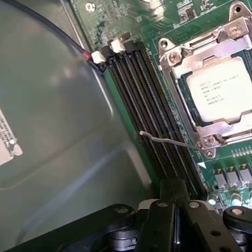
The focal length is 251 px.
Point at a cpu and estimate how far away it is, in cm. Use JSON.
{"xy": [222, 92], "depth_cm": 17.9}
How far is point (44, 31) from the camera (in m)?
0.180
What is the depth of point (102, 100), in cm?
21.5
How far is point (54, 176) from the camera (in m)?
0.153
